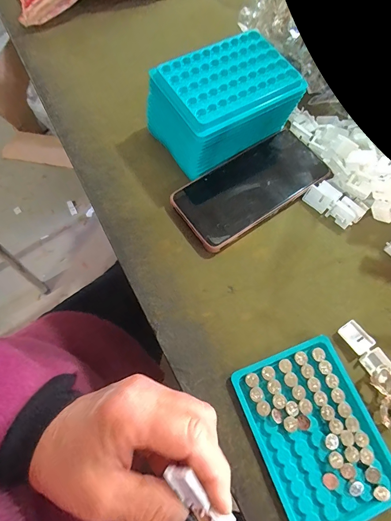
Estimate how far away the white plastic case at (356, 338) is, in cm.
29.4
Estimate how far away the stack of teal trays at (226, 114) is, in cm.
34.1
